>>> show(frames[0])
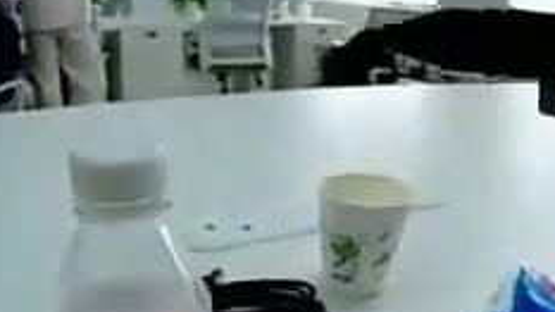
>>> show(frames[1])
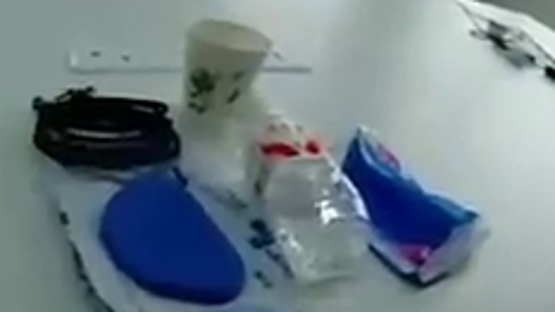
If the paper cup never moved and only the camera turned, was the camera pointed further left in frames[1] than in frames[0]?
no
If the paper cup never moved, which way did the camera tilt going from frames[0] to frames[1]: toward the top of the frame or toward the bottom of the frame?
toward the bottom of the frame
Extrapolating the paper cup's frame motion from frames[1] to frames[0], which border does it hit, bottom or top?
bottom
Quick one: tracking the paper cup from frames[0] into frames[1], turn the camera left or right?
left
